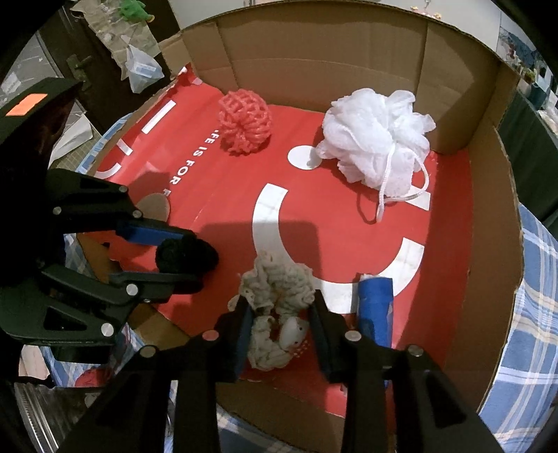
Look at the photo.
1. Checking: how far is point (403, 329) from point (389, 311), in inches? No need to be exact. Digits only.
1
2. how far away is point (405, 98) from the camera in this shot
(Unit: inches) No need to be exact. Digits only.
4
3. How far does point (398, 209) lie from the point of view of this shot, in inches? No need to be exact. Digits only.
6
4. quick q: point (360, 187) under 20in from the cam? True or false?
true
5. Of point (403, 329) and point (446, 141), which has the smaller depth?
point (403, 329)
